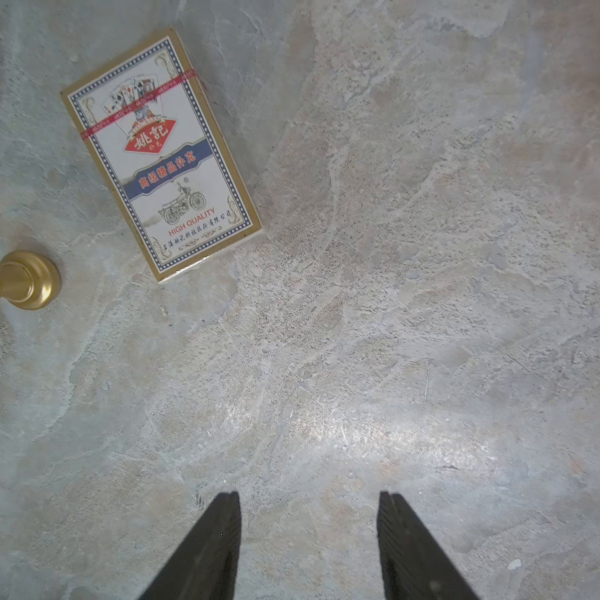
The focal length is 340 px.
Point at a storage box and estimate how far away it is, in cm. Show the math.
Position in the image: (142, 115)
Opposite edges: (108, 184), (218, 127)
Size in the image = sqrt((218 - 108)^2 + (184 - 127)^2) = 124 px
Physical size ≈ 5.6 cm
Distance = focal length * physical size / size in the image = 340 * 5.6 / 124 = 15.4 cm
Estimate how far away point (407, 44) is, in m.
0.16
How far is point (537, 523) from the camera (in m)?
0.21
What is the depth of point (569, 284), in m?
0.18
